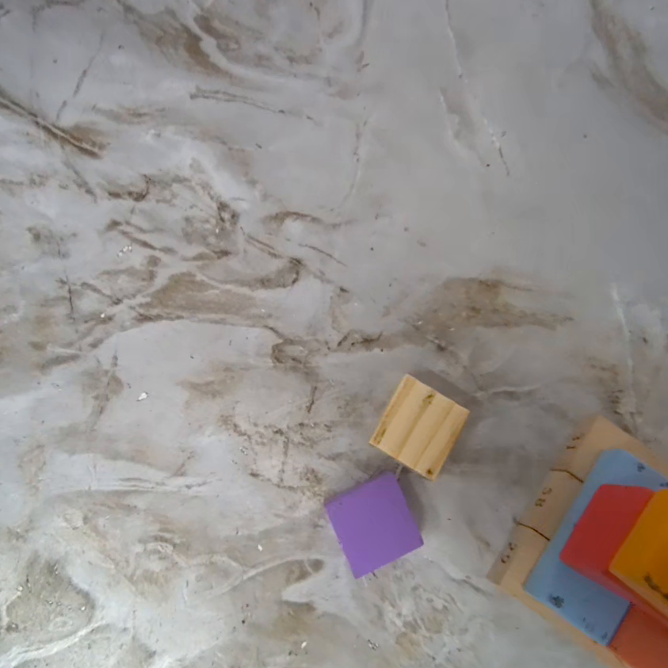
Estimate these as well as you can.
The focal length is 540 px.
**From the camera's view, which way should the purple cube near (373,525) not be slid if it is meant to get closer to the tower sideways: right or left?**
left

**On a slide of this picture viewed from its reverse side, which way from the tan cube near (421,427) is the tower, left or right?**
left

